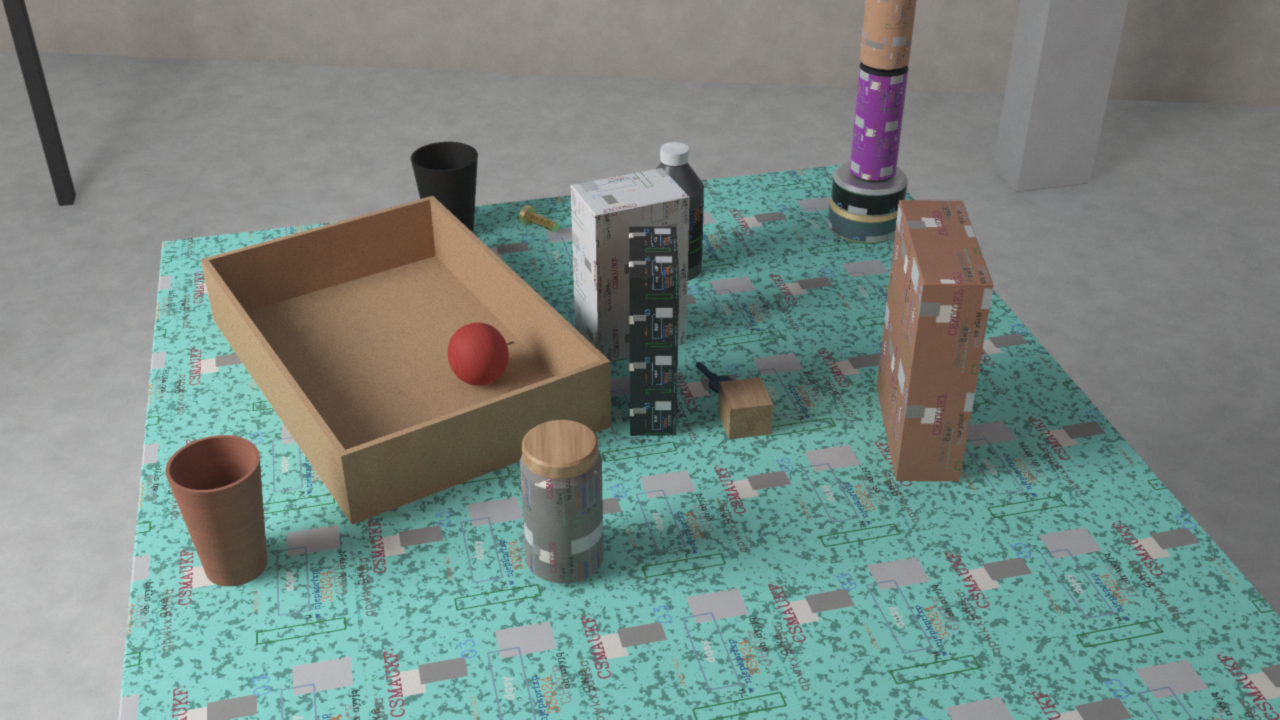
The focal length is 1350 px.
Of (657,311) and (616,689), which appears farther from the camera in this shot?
(657,311)

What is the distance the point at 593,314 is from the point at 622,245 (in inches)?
3.28

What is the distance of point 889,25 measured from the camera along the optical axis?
4.657 ft

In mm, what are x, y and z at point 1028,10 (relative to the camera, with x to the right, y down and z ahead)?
(878, -790, 3052)

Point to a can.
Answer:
(877,124)

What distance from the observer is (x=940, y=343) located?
1122 mm

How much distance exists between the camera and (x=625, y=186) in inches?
51.47

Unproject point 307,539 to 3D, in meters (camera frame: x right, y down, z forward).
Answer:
(-0.282, 0.152, 1.144)

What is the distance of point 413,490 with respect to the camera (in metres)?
1.178

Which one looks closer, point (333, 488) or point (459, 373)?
point (333, 488)

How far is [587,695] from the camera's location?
1.004m

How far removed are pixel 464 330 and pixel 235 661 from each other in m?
0.395

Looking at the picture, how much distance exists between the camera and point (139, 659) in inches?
40.67

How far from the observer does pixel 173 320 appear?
142.5 centimetres

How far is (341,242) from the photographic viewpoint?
1.454 metres

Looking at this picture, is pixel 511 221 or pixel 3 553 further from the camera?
pixel 3 553

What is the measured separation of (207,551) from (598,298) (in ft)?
1.447

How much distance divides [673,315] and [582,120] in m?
2.454

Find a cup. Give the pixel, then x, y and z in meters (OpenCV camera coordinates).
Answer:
(448, 177), at (-0.213, -0.203, 1.505)
